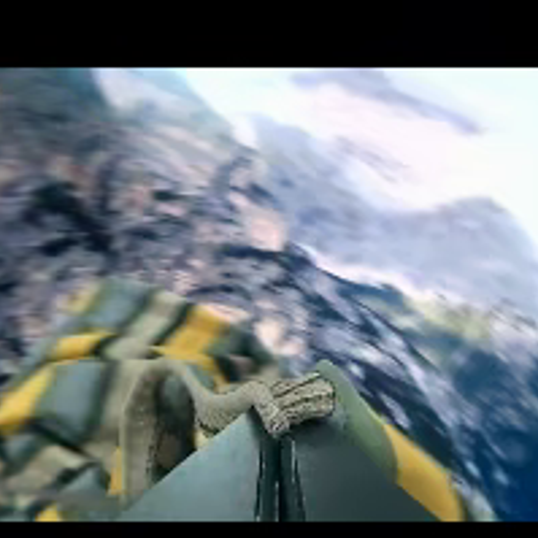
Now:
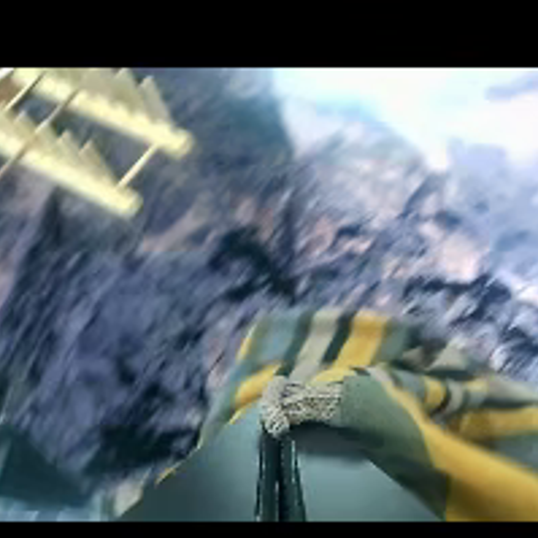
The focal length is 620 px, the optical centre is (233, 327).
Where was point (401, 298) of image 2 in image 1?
[213, 262]
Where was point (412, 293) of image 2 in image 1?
[223, 258]
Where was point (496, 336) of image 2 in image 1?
[289, 299]
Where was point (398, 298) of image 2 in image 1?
[211, 262]
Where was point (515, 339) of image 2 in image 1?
[304, 302]
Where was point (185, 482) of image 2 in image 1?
on the gripper
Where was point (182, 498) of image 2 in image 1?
on the gripper
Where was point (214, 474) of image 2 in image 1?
on the gripper
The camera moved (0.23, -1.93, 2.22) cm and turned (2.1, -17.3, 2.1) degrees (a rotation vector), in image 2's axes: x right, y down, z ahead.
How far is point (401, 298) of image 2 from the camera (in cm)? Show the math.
Same point in image 1: (213, 262)
Lens distortion: small
Corrected for the turn = (213, 262) rotated by (-2.1, 17.3, -2.1) degrees = (402, 280)
Parallax in y = 280 - 298 = -18 px
Pixels from centre = 280 - 327 = -47 px
Depth = (focal length · move down - pixels from centre · move ahead) / parallax = (620 · (-1.93) - (-47) · 2.22) / (-18) = (-1196.6 - (-104.34)) / (-18) = -1092.26 / (-18) = 60.7 cm
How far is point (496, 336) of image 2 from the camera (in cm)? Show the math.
Same point in image 1: (289, 299)
Lens distortion: small
Corrected for the turn = (289, 299) rotated by (-2.1, 17.3, -2.1) degrees = (488, 315)
Parallax in y = 315 - 336 = -21 px
Pixels from centre = 315 - 327 = -12 px
Depth = (focal length · move down - pixels from centre · move ahead) / parallax = (620 · (-1.93) - (-12) · 2.22) / (-21) = (-1196.6 - (-26.64)) / (-21) = -1169.96 / (-21) = 55.7 cm
